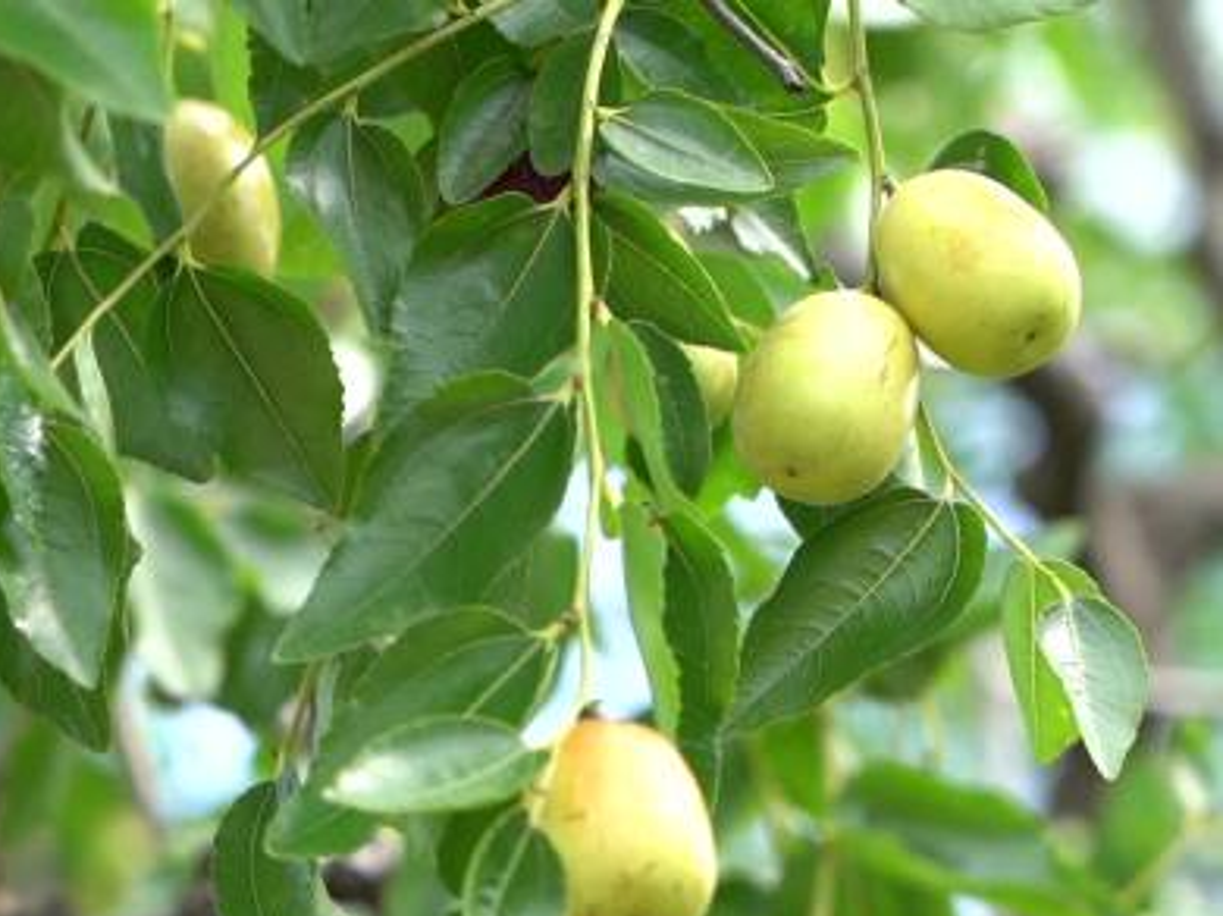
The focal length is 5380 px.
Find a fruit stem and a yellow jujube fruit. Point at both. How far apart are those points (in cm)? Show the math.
Fruit stem: at (979, 500), depth ~ 84.2 cm
Yellow jujube fruit: at (628, 842), depth ~ 77.6 cm
Offset across the image ~ 7.9 cm
Depth offset = 84.2 - 77.6 = 6.6 cm
Distance = sqrt(offset across the image**2 + depth offset**2) = sqrt(7.9**2 + 6.6**2) = 10.3 cm
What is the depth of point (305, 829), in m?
0.769
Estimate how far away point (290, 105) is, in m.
0.873
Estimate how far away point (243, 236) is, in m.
0.887
